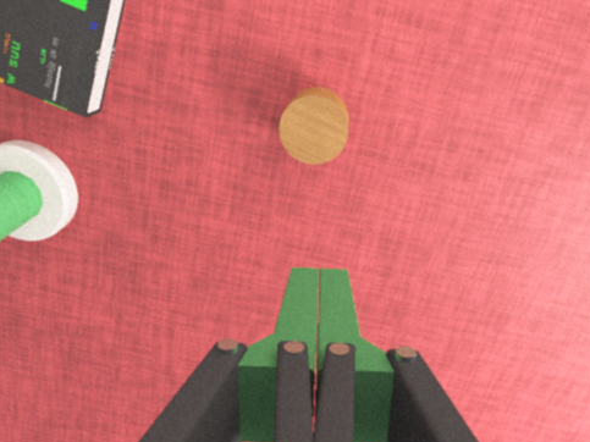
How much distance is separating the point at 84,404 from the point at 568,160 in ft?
1.823

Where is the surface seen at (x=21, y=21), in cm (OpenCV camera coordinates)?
(-20.7, -15.1, 40.7)

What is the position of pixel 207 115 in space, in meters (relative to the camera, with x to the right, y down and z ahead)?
(-0.074, -0.089, 0.448)

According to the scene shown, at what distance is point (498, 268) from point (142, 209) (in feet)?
1.098

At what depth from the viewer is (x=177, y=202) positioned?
48.1 centimetres

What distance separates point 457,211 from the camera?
1.502 ft

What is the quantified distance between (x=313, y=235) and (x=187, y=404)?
0.382 meters

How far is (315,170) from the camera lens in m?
0.457

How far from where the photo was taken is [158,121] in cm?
45.4

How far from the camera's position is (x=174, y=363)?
55.2cm

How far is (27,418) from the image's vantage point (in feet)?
1.978

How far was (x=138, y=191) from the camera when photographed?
481 millimetres

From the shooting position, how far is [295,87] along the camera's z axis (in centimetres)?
43.2

